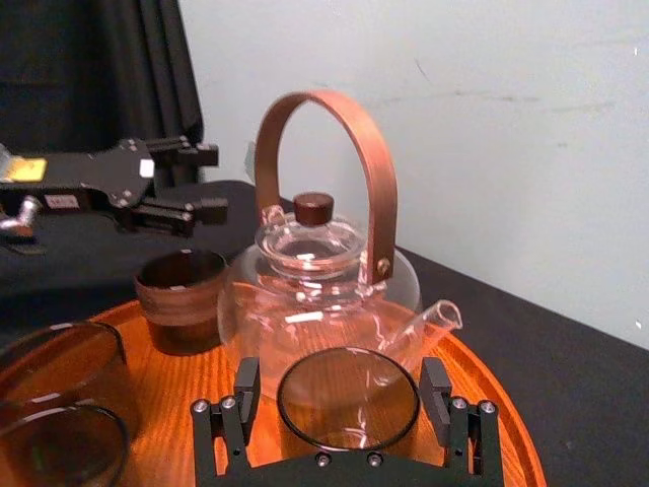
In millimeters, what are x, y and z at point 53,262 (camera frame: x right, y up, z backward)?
(-338, -16, -489)

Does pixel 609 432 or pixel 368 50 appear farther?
pixel 368 50

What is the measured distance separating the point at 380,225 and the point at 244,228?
15.38 inches

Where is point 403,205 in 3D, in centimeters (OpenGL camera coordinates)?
(9.5, 5.5, -50.0)

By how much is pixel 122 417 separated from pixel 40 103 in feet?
2.774

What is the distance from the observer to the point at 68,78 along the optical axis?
0.828 meters

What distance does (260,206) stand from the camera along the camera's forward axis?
0.306 metres

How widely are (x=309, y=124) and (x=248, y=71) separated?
0.658 ft

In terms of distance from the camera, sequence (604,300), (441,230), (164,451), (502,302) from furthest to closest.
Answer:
(441,230)
(502,302)
(604,300)
(164,451)

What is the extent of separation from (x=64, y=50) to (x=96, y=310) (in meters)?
0.714

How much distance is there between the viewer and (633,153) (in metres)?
0.301

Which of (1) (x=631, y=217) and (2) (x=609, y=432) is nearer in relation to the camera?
(2) (x=609, y=432)

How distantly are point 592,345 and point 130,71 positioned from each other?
3.178 ft

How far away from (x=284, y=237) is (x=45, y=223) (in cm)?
55.4

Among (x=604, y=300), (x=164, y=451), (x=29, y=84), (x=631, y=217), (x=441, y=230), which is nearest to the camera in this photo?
(x=164, y=451)

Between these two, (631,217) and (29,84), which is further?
(29,84)

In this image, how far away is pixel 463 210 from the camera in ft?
1.414

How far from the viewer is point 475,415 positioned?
14.8cm

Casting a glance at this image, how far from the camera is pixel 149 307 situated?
29.3 centimetres

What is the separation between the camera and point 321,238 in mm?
261

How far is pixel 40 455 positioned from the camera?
0.642 ft

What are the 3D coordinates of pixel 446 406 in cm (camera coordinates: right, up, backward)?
(4.7, -6.1, -15.4)

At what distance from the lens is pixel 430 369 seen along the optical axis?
168mm
